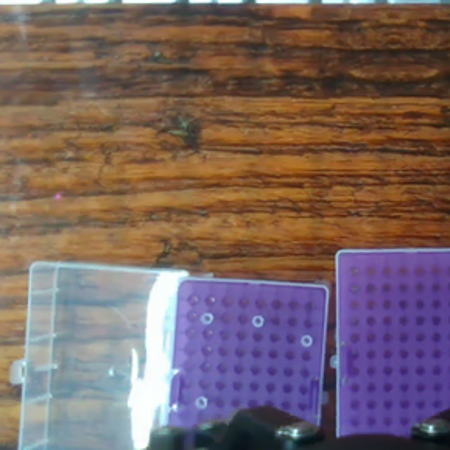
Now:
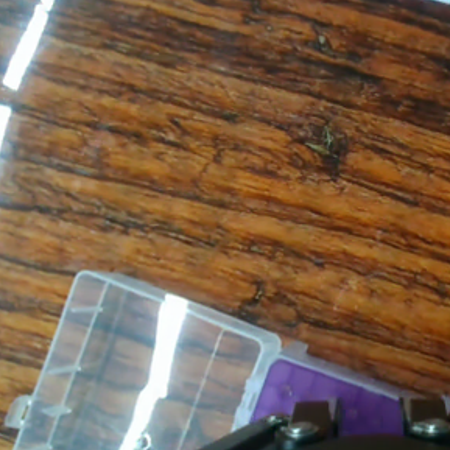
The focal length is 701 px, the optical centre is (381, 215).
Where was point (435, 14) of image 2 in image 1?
[232, 13]
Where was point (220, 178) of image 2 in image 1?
[114, 174]
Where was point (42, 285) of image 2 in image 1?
[11, 286]
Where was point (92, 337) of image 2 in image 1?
[57, 311]
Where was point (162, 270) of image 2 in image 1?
[93, 250]
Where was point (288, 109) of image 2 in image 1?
[149, 110]
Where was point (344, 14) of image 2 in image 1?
[168, 31]
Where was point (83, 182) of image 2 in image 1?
[17, 205]
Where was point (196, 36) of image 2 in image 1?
[67, 77]
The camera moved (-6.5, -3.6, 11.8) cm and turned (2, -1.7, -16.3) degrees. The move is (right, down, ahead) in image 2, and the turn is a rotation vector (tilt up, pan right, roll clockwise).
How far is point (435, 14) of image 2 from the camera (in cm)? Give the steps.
Match in image 1: (232, 13)
Lens distortion: small
With the camera's turn undone = (232, 13) rotated by (-2, 1.7, 16.3) degrees = (313, 10)
Shift in x = 313 − 435 = -122 px
Pixels from centre = 313 − 381 = -68 px
Depth = (focal length × move right − pixels from centre × move ahead) ÷ shift = (701 × (-6.5) − (-68) × 11.8) ÷ (-122) = (-4556.5 − (-802.4)) ÷ (-122) = -3754.1 ÷ (-122) = 30.8 cm
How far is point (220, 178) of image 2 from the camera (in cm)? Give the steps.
Match in image 1: (114, 174)
Lens distortion: small
With the camera's turn undone = (114, 174) rotated by (-2, 1.7, 16.3) degrees = (157, 129)
Shift in x = 157 − 220 = -63 px
Pixels from centre = 157 − 381 = -224 px
Depth = (focal length × move right − pixels from centre × move ahead) ÷ shift = (701 × (-6.5) − (-224) × 11.8) ÷ (-63) = (-4556.5 − (-2643.2)) ÷ (-63) = -1913.3 ÷ (-63) = 30.4 cm
